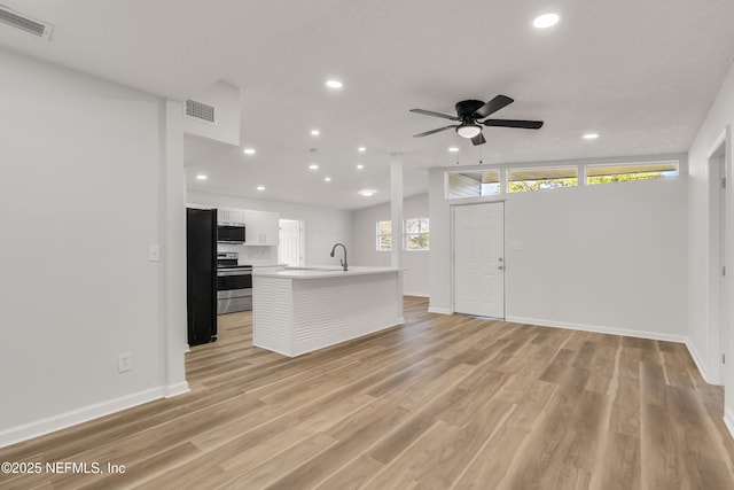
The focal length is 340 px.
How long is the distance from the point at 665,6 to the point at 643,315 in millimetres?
4191

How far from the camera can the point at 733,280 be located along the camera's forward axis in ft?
7.65

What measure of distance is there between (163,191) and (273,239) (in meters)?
5.66

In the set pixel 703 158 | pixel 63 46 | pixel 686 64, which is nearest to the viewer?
pixel 63 46

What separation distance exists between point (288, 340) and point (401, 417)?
1.87 meters

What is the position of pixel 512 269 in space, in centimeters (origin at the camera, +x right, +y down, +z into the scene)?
(249, 41, 591)

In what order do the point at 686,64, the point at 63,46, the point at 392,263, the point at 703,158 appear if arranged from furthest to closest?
1. the point at 392,263
2. the point at 703,158
3. the point at 686,64
4. the point at 63,46

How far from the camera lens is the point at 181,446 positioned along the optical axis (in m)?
2.12

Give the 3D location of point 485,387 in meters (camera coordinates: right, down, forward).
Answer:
(1.06, 1.27, 3.07)

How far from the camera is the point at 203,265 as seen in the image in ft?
14.9

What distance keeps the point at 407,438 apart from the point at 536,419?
100 centimetres

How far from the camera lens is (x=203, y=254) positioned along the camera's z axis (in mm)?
4551

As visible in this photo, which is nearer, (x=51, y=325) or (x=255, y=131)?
(x=51, y=325)

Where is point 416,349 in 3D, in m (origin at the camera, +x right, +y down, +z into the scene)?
(0.62, 1.29, 4.25)

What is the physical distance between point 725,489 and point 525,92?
323 cm

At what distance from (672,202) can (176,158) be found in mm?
6059

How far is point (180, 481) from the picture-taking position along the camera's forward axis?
1.80 metres

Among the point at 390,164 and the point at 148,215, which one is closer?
the point at 148,215

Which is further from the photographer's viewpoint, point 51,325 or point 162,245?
point 162,245

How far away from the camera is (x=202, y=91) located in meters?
3.03

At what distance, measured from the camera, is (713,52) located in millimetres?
2549

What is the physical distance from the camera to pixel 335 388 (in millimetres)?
3047

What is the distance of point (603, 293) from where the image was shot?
510 cm
